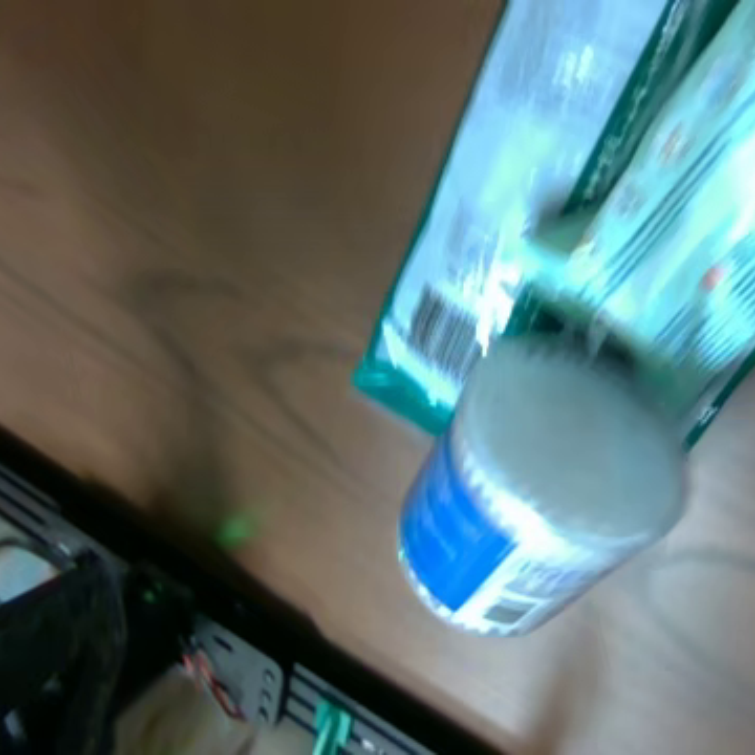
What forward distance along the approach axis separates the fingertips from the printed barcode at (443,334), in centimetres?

Still 18.9 centimetres.

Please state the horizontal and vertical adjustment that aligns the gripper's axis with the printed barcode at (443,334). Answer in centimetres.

Shift 0.7 centimetres to the left and 3.0 centimetres down.

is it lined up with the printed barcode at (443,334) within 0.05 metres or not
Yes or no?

yes

